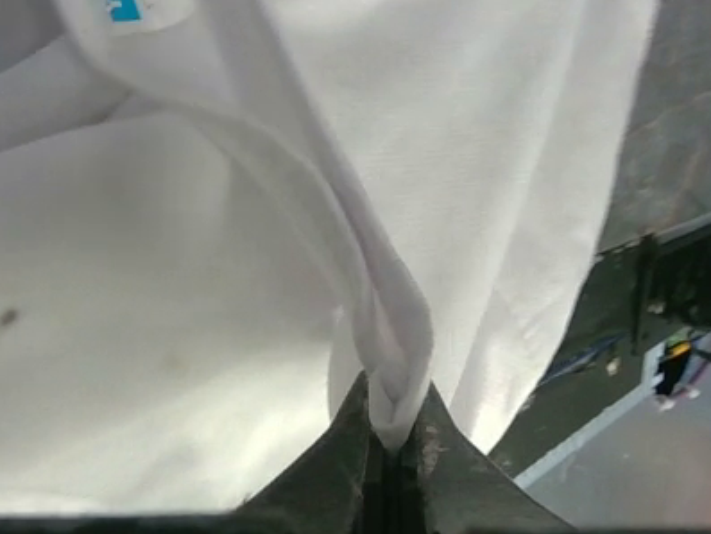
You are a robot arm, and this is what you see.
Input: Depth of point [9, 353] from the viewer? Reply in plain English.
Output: The range from the camera to point [9, 353] is 17.4 cm.
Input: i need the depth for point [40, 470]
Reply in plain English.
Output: Along the camera's viewing axis, point [40, 470] is 18.4 cm out.
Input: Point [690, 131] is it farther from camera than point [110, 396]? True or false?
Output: True.
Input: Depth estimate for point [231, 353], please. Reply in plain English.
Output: The depth of point [231, 353] is 21.0 cm.
